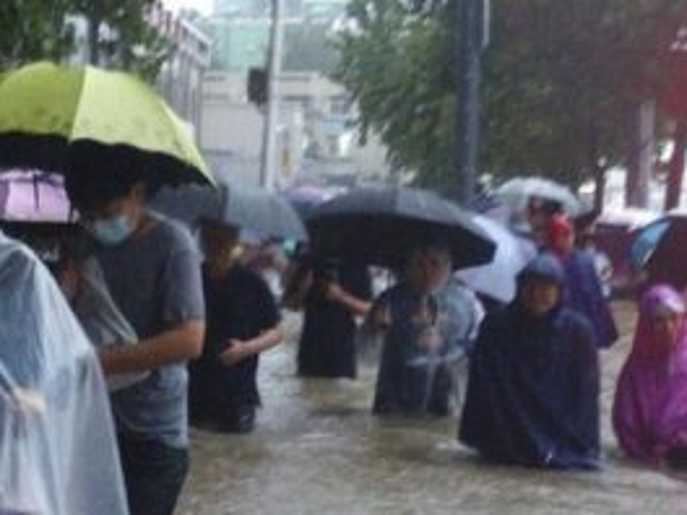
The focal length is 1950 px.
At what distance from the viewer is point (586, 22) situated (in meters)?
35.9

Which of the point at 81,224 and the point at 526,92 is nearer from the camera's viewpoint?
the point at 81,224

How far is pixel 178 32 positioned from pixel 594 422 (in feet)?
208

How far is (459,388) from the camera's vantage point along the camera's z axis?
13874mm

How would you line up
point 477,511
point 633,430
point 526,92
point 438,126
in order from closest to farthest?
point 477,511, point 633,430, point 526,92, point 438,126

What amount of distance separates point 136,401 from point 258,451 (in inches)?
194

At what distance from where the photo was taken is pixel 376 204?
521 inches

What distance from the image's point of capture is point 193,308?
22.0 ft

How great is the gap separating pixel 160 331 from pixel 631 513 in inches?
160

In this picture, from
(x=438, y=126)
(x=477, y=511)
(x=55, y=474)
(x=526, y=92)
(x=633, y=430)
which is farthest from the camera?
(x=438, y=126)

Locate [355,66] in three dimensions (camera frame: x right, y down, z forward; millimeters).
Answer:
(315, -5316, 54552)

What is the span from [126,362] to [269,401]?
7936mm

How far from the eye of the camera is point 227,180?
541 inches

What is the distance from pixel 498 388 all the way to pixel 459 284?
238 centimetres

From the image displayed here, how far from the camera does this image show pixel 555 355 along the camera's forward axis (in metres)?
11.3

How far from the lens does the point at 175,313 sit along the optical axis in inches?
263

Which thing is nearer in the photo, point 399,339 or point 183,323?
point 183,323

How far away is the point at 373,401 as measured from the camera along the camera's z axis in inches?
558

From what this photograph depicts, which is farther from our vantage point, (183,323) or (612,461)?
(612,461)

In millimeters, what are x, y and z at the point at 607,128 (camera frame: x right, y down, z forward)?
(5688, -2800, 43246)

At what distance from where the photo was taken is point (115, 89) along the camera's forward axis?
8140mm

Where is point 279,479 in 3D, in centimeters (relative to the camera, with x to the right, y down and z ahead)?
(-35, 121, 1065)

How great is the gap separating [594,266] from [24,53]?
17.1 ft
